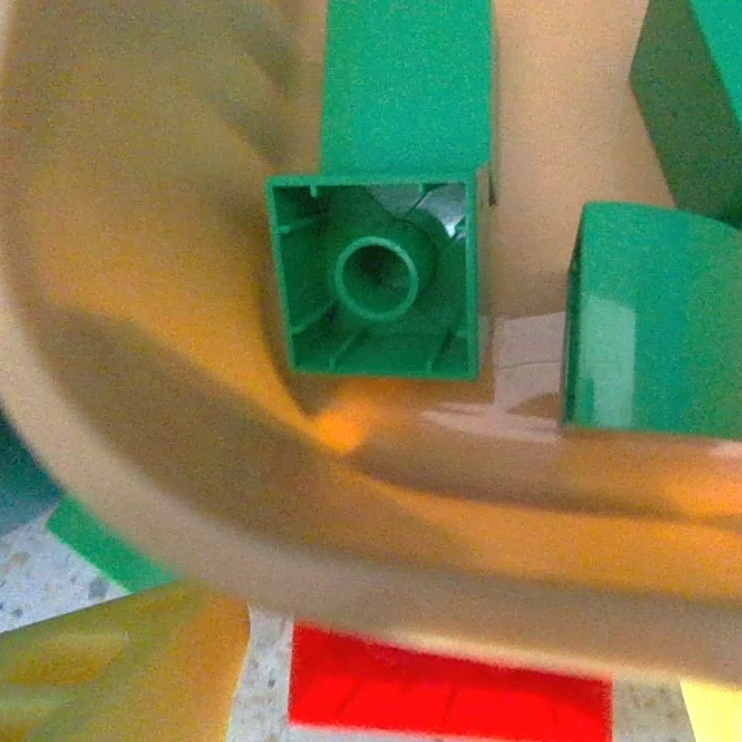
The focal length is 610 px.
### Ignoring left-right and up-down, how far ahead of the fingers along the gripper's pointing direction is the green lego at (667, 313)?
It's 1.0 centimeters.

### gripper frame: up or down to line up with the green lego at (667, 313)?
You'd move up.

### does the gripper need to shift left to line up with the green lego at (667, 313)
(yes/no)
no

